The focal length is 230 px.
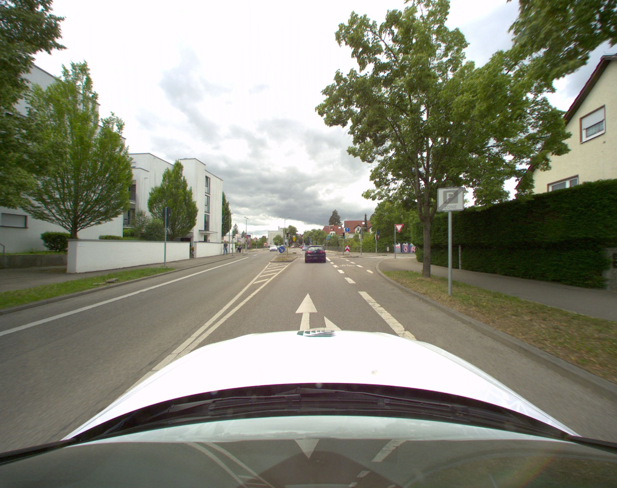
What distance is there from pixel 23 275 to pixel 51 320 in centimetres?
871

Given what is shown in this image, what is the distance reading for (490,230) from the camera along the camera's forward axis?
31.1ft

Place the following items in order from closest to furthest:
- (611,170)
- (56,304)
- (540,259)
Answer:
1. (56,304)
2. (540,259)
3. (611,170)

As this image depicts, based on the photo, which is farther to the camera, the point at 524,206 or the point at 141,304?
the point at 524,206

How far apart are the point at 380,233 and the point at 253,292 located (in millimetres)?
35358

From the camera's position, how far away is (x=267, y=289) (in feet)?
25.3

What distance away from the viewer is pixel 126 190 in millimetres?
12869

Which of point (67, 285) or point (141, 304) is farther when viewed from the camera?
point (67, 285)

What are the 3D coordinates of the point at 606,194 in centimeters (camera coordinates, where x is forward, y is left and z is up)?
(611, -777, 125)

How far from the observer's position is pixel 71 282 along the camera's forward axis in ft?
29.0

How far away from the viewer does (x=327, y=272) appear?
468 inches

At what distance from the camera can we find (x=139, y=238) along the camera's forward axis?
21.3 m

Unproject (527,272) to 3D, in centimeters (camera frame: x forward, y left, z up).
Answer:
(835, -775, -107)

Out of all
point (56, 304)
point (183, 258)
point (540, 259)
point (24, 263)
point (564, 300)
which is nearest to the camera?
point (564, 300)

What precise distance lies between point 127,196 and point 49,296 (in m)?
8.02

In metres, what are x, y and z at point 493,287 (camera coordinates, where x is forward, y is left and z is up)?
(7.02, -5.49, -1.36)

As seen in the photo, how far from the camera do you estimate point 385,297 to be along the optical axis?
21.0 feet

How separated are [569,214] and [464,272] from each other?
14.3 ft

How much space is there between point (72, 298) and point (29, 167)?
3.64 metres

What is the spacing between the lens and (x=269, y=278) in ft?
33.5

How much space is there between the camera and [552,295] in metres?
5.97

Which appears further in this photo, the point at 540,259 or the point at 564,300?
the point at 540,259

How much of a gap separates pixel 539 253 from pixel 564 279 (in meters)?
1.08
